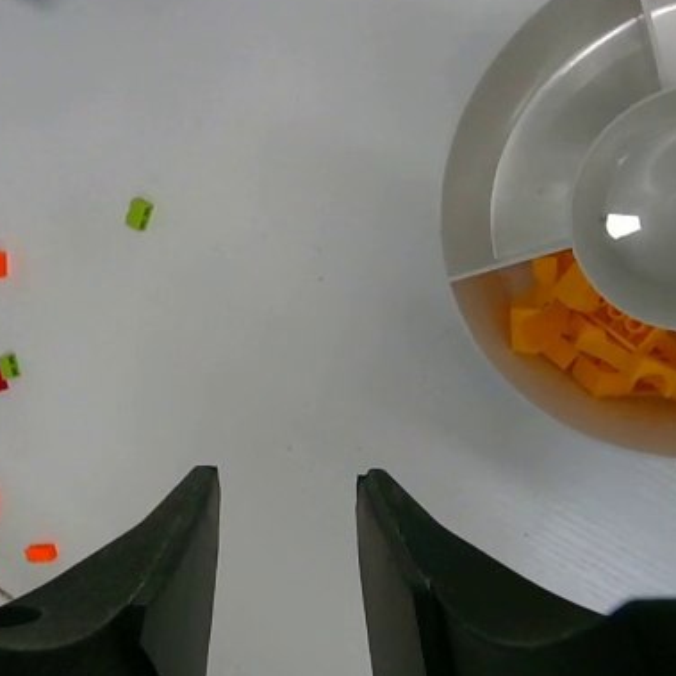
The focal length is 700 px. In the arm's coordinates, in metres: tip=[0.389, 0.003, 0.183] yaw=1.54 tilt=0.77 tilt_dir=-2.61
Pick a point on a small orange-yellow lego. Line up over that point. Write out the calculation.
Small orange-yellow lego: pixel (614, 354)
Going straight down, the gripper lands at: (491, 341)
Error right in the picture ≈ 0.055 m
Error up in the picture ≈ 0.008 m
Picture right, in the arm's axes = (cos(yaw), sin(yaw)) = (cos(1.54), sin(1.54)) = (0.031, 1.000)
Picture up, in the arm's axes = (-sin(yaw), cos(yaw)) = (-1.000, 0.031)
Move = error right × picture right + error up × picture up = 0.055 × (0.031, 1.000) + 0.008 × (-1.000, 0.031) = (-0.006, 0.055) m
New position = tip + move = (0.389, 0.003) + (-0.006, 0.055) = (0.383, 0.058) m
Length of the move = √((-0.006)² + 0.055²) = 0.055 m
Already lined up (within 0.02 m)? 0.055 ≥ 0.02, so no
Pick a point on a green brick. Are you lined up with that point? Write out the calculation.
Green brick: pixel (138, 216)
Going straight down, the gripper lands at: (491, 341)
Error right in the picture ≈ -0.196 m
Error up in the picture ≈ 0.057 m
Picture right, in the arm's axes = (cos(yaw), sin(yaw)) = (cos(1.54), sin(1.54)) = (0.031, 1.000)
Picture up, in the arm's axes = (-sin(yaw), cos(yaw)) = (-1.000, 0.031)
Move = error right × picture right + error up × picture up = -0.196 × (0.031, 1.000) + 0.057 × (-1.000, 0.031) = (-0.063, -0.194) m
New position = tip + move = (0.389, 0.003) + (-0.063, -0.194) = (0.326, -0.191) m
Length of the move = √((-0.063)² + (-0.194)²) = 0.204 m
Lined up (within 0.02 m)? 0.204 ≥ 0.02, so no
